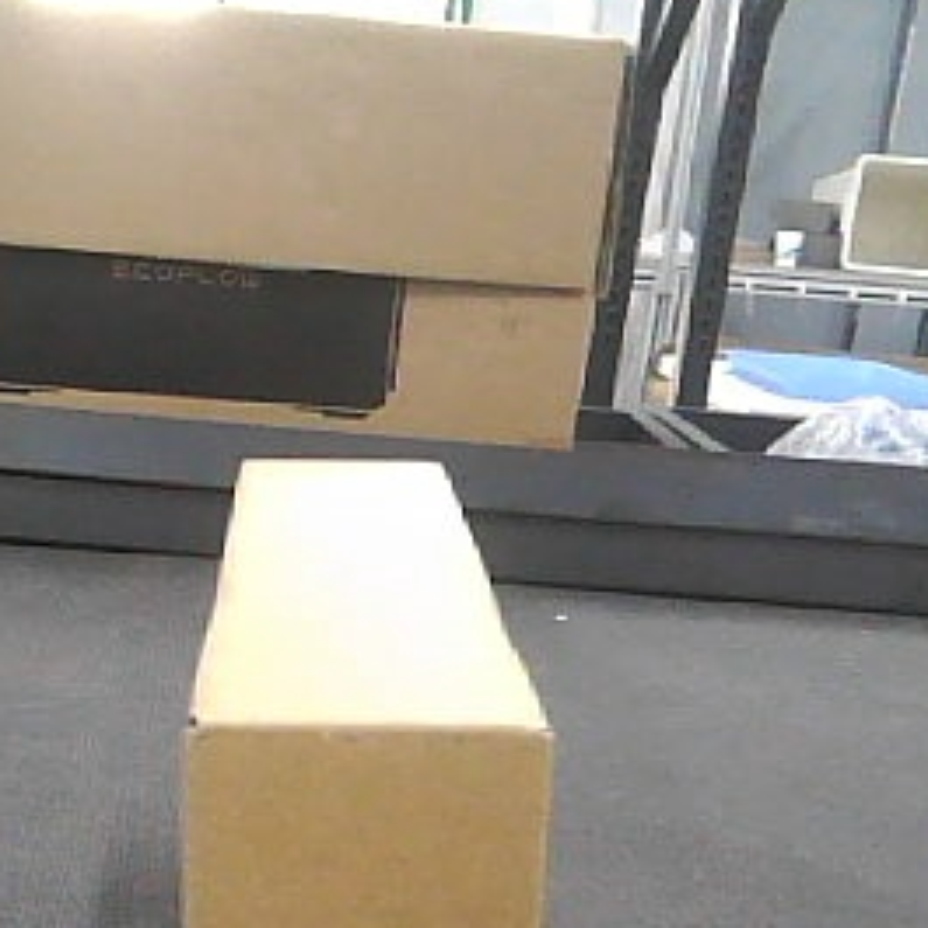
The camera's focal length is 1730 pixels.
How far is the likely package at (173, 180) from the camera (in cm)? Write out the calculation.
True size ≈ 21.0 cm
Edge pixels: (153, 410), (189, 16)
Size in pixels = √((189 - 153)² + (410 - 16)²) = 396 px
Depth = focal length · true size / size in pixels = 1730 · 21.0 / 396 = 91.7 cm
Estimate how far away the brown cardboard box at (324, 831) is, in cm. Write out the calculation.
True size ≈ 5.5 cm
Edge pixels: (186, 824), (542, 842)
Size in pixels = √((542 - 186)² + (842 - 824)²) = 356 px
Depth = focal length · true size / size in pixels = 1730 · 5.5 / 356 = 26.7 cm
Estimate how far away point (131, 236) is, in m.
0.96
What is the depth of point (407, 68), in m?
0.93
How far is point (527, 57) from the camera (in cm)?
93.3
